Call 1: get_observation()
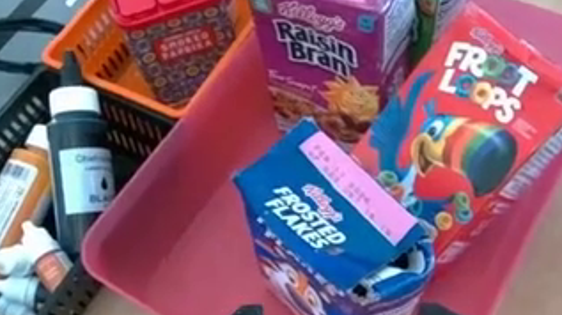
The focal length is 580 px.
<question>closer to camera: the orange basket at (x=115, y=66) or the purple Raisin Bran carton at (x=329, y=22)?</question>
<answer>the purple Raisin Bran carton</answer>
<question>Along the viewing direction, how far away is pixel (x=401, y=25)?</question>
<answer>284 mm</answer>
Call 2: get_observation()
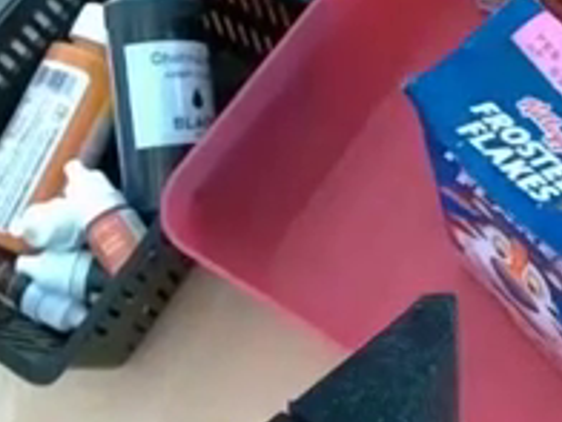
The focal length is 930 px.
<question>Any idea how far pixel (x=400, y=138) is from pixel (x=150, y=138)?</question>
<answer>90 mm</answer>
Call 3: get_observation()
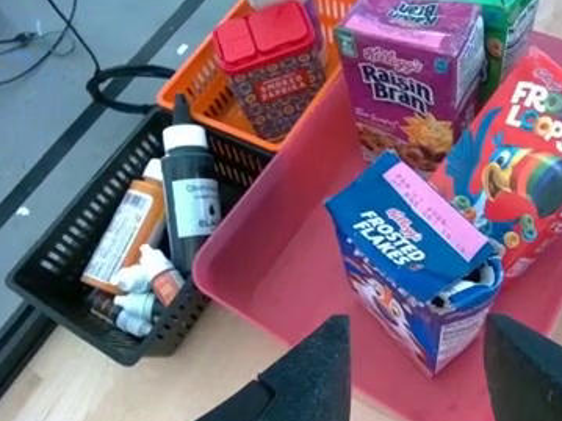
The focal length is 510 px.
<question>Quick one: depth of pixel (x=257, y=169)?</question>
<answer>355 mm</answer>
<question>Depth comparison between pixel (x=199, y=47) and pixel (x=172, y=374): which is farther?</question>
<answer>pixel (x=199, y=47)</answer>
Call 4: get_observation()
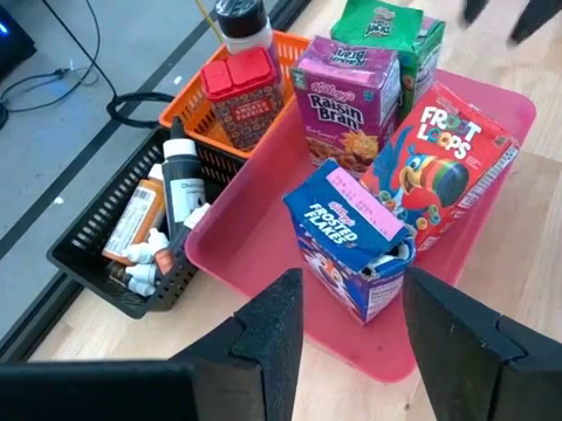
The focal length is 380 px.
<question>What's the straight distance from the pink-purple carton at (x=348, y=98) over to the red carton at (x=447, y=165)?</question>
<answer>86 mm</answer>
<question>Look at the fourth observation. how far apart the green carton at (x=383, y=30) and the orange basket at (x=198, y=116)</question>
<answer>209 mm</answer>
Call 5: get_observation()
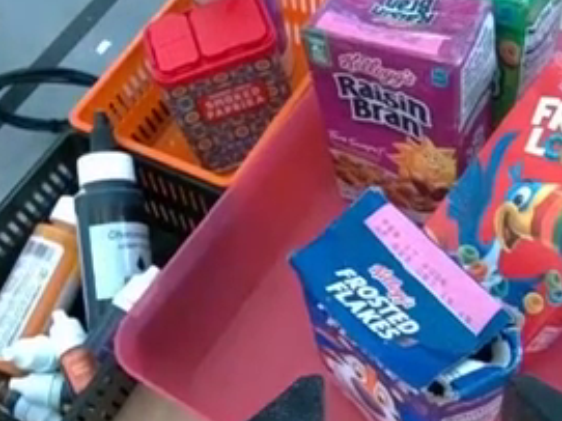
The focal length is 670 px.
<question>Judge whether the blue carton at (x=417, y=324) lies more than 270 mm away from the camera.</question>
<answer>no</answer>
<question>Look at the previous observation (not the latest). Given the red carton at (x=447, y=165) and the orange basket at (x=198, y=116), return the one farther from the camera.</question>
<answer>the orange basket</answer>
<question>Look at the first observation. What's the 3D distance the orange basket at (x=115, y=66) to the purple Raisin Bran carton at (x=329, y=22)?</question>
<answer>192 mm</answer>
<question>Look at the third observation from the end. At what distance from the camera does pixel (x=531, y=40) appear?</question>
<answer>309 mm</answer>
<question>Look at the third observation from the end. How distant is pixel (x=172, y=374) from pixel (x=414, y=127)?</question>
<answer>220 mm</answer>
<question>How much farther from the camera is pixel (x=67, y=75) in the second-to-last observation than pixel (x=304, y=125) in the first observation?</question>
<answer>1695 mm</answer>
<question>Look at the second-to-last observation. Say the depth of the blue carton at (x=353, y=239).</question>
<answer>209 mm</answer>
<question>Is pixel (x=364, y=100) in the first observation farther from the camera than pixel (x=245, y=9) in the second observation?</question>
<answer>no</answer>
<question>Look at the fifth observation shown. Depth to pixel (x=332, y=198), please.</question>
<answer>381 mm</answer>
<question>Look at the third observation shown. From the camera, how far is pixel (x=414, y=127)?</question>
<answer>306 mm</answer>
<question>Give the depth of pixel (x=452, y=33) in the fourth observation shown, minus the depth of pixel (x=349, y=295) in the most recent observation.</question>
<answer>215 mm</answer>
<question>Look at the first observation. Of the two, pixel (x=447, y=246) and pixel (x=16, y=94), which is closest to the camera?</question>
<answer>pixel (x=447, y=246)</answer>
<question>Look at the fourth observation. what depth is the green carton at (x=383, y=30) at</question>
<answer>280 mm</answer>
